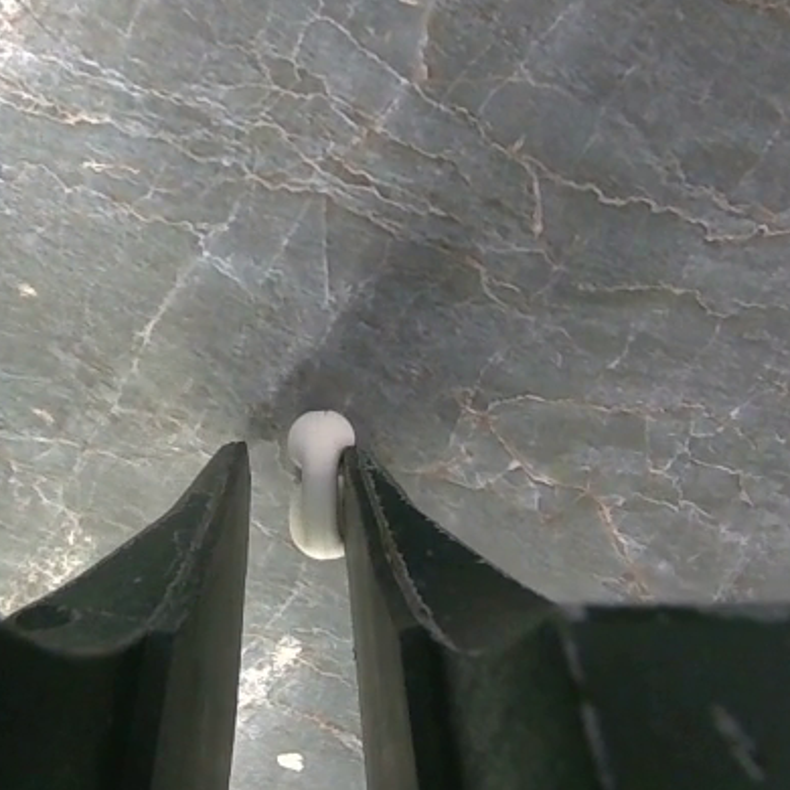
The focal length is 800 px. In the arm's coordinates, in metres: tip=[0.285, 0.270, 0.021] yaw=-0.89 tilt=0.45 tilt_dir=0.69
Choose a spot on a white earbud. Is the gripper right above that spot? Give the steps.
White earbud: pixel (321, 434)
Where the gripper would land: (296, 449)
Offset right in the picture ≈ 0.005 m
Offset up in the picture ≈ 0.003 m
Picture right, in the arm's axes = (cos(yaw), sin(yaw)) = (cos(-0.89), sin(-0.89)) = (0.629, -0.777)
Picture up, in the arm's axes = (-sin(yaw), cos(yaw)) = (0.777, 0.629)
Move = offset right × picture right + offset up × picture up = 0.005 × (0.629, -0.777) + 0.003 × (0.777, 0.629) = (0.005, -0.002) m
Target = tip + move = (0.285, 0.270) + (0.005, -0.002) = (0.290, 0.268) m
Distance to move = √(0.005² + (-0.002)²) = 0.005 m
Lined up (within 0.02 m)? 0.005 < 0.02, so yes
